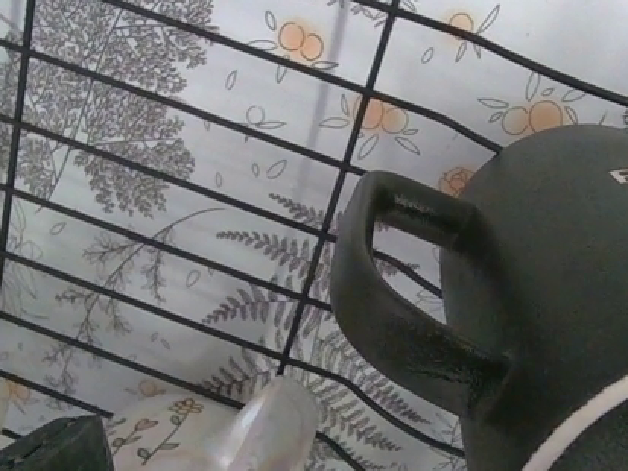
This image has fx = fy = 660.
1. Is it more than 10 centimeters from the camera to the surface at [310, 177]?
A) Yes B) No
A) Yes
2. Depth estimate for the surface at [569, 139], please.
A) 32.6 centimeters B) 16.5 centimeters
B) 16.5 centimeters
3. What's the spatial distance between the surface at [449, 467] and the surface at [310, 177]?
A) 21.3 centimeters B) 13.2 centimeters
B) 13.2 centimeters
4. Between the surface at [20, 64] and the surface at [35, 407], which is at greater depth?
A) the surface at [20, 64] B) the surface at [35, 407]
B) the surface at [35, 407]
